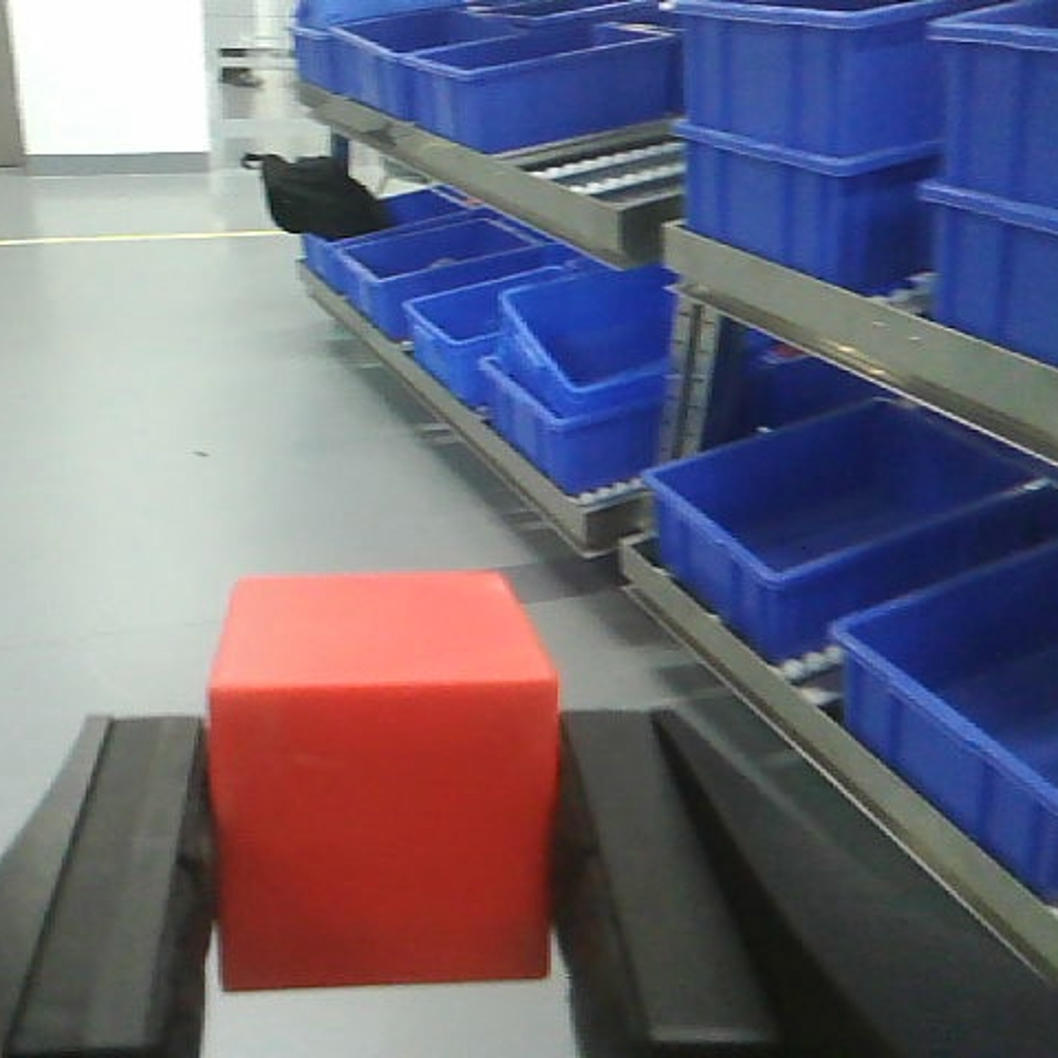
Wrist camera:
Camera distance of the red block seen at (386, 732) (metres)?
0.104 m
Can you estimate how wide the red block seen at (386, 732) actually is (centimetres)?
3.4 cm
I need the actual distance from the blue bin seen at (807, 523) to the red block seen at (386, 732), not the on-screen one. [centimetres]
173.4 cm
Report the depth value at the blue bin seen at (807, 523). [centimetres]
170.5 cm
